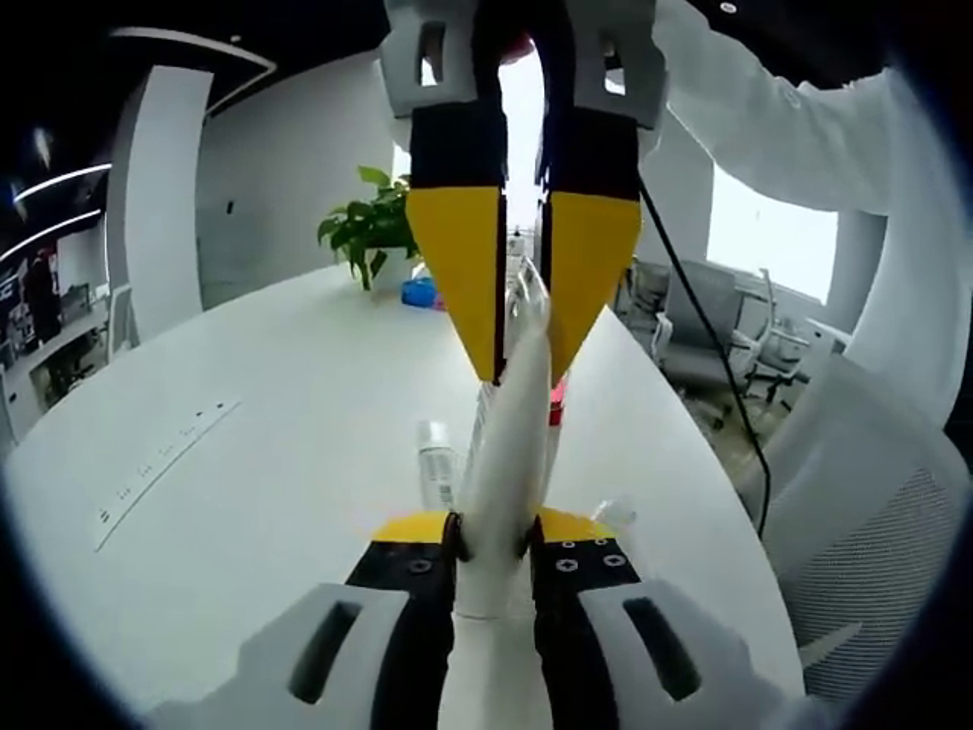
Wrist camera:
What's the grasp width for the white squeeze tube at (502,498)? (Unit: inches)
0.7 inches.
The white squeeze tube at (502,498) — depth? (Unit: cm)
8.3 centimeters.
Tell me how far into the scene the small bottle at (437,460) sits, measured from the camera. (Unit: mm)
240 millimeters.
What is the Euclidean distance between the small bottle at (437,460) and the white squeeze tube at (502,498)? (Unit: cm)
16.9 centimeters.
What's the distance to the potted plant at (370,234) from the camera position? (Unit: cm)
73.3 centimeters.
